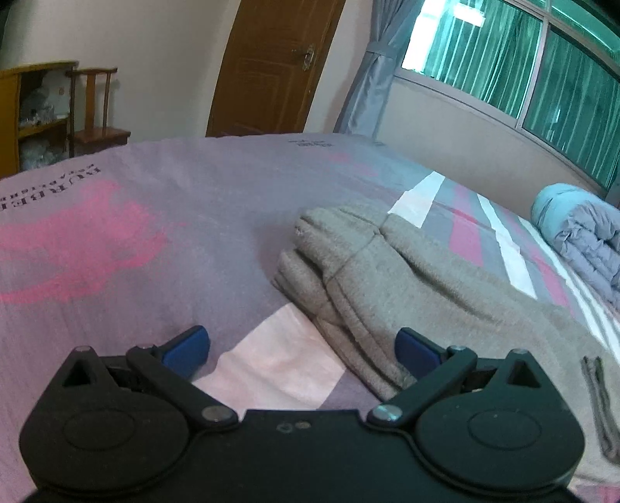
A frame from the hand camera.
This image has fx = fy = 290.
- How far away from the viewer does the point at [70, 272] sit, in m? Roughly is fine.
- 0.13 m
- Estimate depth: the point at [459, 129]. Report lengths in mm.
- 1271 mm
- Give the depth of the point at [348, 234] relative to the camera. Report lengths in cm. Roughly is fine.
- 18 cm
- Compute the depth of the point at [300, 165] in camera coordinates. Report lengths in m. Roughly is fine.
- 0.43 m
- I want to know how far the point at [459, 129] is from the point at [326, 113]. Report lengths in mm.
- 768 mm
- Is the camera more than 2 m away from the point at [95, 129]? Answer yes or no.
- No
